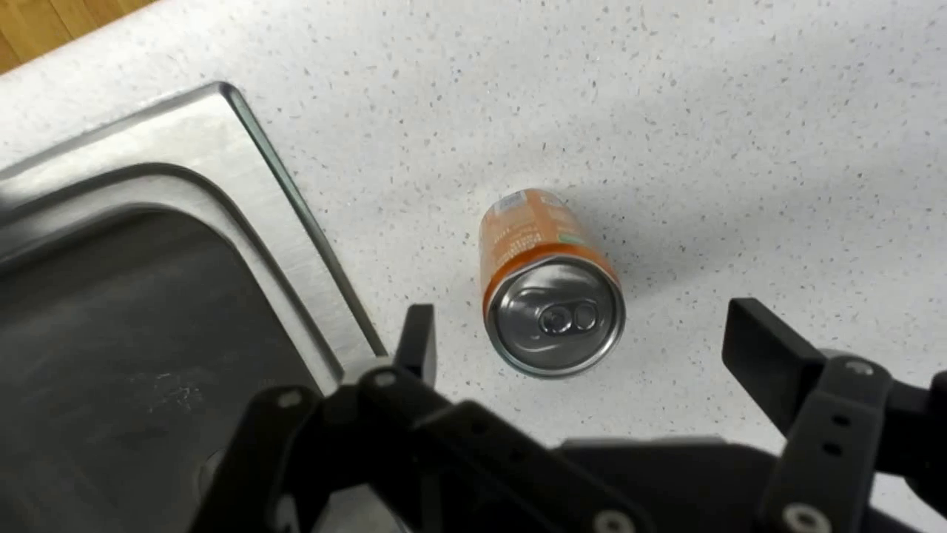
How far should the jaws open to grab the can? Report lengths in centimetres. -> 5.2 centimeters
